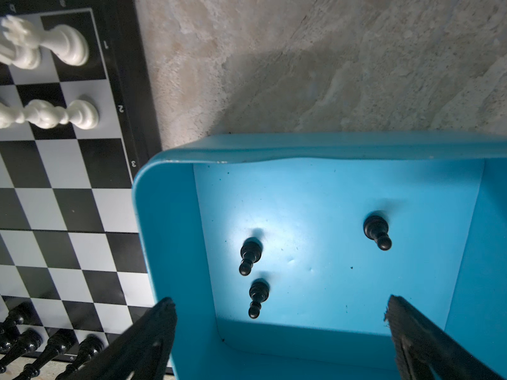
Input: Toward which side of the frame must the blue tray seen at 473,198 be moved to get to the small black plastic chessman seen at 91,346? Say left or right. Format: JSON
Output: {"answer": "left"}
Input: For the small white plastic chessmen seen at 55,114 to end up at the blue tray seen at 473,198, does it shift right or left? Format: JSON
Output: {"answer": "right"}
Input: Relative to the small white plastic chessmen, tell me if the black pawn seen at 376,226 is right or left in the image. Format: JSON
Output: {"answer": "right"}
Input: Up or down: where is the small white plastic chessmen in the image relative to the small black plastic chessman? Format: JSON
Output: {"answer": "up"}
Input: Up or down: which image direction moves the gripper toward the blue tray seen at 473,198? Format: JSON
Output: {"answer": "up"}
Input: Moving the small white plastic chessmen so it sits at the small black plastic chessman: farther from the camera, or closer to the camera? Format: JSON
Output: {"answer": "farther"}
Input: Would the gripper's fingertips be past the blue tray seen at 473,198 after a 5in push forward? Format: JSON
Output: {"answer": true}
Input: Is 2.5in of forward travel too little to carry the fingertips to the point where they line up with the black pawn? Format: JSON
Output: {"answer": false}
